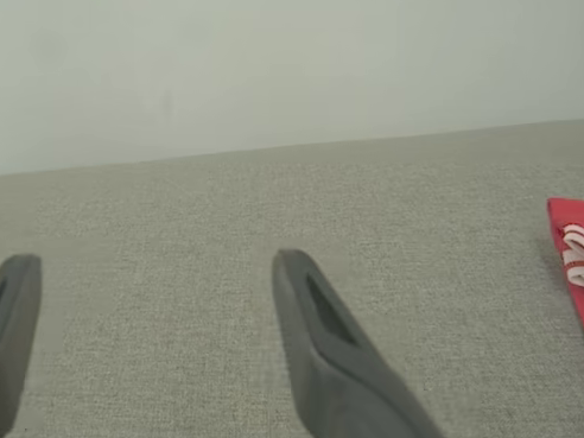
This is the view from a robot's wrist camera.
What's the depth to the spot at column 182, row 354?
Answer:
About 10.0 in
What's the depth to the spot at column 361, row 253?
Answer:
About 12.4 in
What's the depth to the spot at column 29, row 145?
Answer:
About 23.9 in
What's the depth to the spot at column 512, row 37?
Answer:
About 22.9 in
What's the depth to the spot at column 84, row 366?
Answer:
About 9.8 in
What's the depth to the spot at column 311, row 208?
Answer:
About 14.2 in
